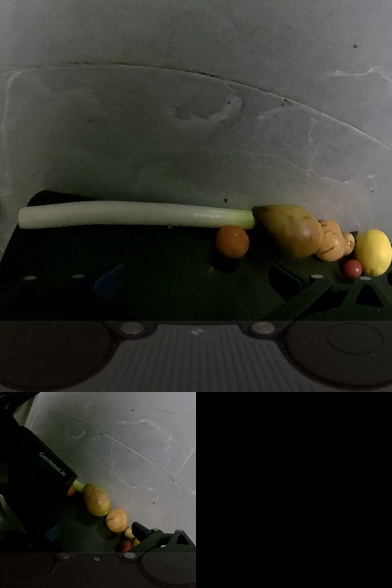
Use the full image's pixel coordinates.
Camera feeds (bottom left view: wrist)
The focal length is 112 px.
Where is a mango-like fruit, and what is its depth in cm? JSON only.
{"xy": [96, 499], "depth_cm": 19.6}
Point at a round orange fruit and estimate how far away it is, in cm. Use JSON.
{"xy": [116, 520], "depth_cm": 19.4}
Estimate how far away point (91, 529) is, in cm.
20.1
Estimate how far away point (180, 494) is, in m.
0.154
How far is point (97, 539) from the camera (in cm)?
19.0
